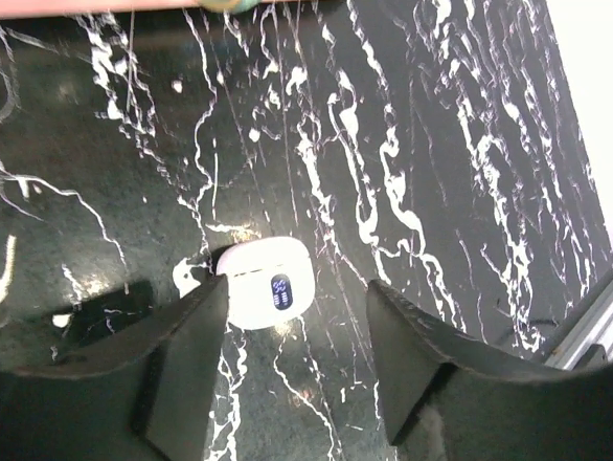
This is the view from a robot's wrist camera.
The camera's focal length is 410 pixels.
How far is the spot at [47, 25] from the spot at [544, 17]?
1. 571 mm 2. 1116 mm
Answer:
1.
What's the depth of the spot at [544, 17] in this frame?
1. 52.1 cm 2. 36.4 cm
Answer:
1.
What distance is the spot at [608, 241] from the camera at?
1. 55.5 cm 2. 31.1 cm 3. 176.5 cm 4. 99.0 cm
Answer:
1.
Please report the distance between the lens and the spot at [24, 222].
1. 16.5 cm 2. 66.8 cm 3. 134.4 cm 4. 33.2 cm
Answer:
1.
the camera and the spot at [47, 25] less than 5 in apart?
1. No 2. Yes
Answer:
1.
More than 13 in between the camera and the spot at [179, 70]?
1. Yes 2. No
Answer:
2.
